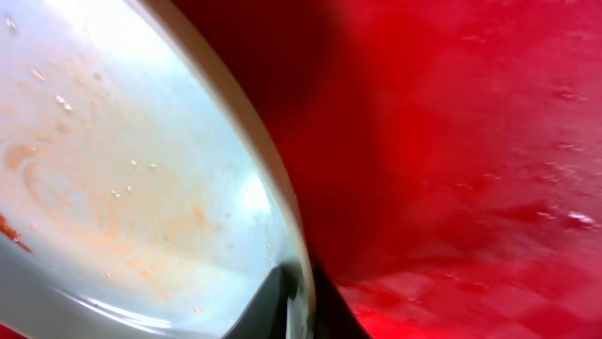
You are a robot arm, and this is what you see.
Q1. please estimate depth for the spot at (25, 156)
Use centimeters.
A1. About 10.5 cm.

Q2. Measure the spot at (25, 156) to the spot at (308, 276), straight line. Use centimeters.
A2. About 10.5 cm.

Q3. Tell me how far into the scene the spot at (116, 317) sits, measured from the camera. Use centimeters.
A3. About 13.5 cm.

Q4. Check whether the spot at (207, 319) lies at a greater depth than the spot at (222, 79). Answer yes or no.
A4. Yes.

Q5. Give the depth of the spot at (260, 220) relative to the camera. Use centimeters.
A5. About 9.4 cm.

Q6. depth of the spot at (74, 28)
Use centimeters.
A6. About 7.9 cm.

Q7. Please report the distance between the lens and the spot at (308, 276). Use centimeters.
A7. About 8.1 cm.

